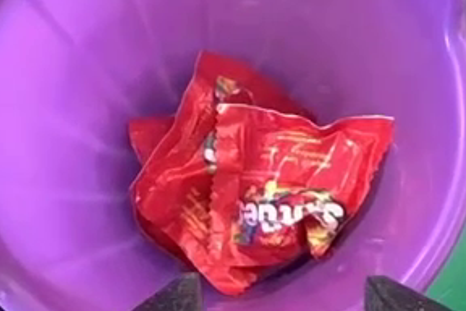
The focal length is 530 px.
Q: For my lab report, what is the width of the red packet at 295,170 (mm)?
A: 67
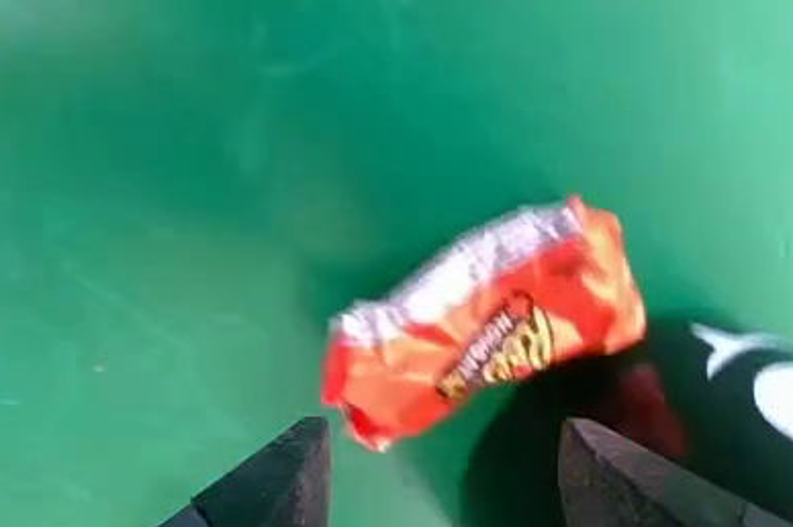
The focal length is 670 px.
Q: For my lab report, what is the width of the orange candy wrapper at 522,303 (mm)?
A: 31
